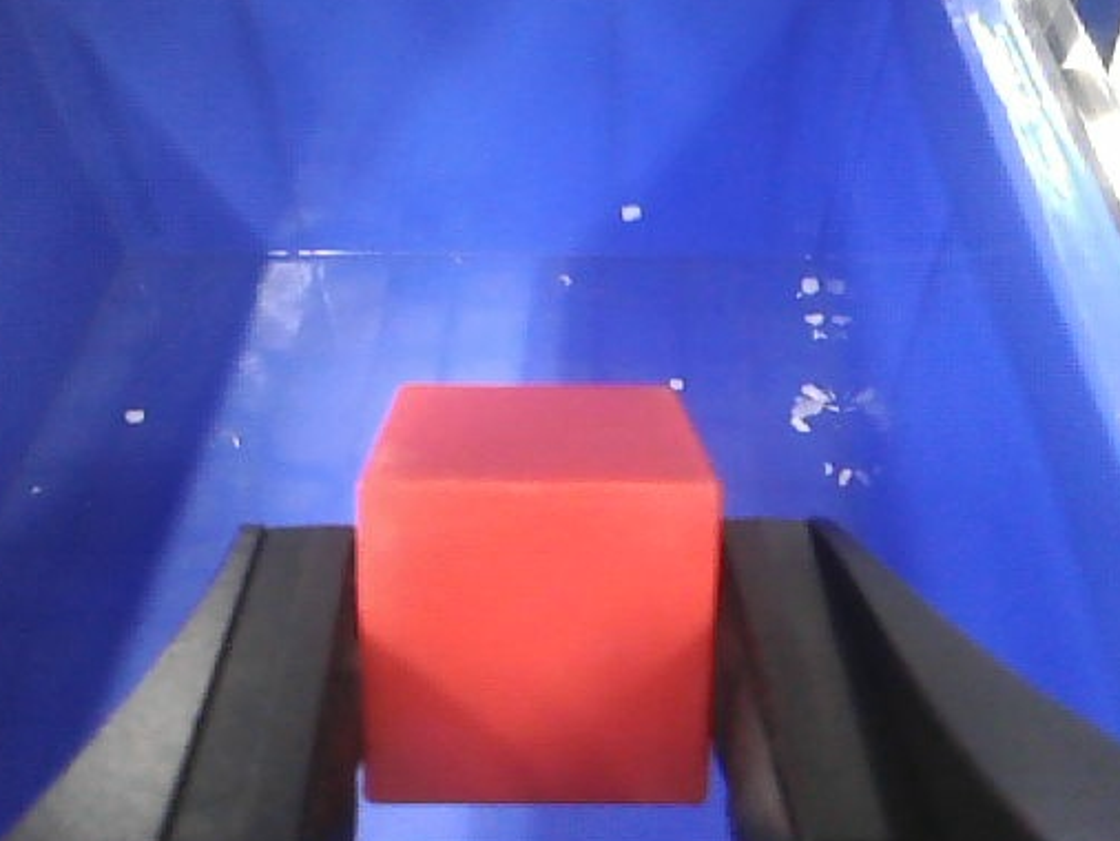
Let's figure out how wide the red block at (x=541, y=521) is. 3.5 centimeters
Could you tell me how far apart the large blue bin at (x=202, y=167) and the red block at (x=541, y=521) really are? 40.4 centimeters
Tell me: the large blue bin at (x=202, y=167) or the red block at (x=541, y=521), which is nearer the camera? the red block
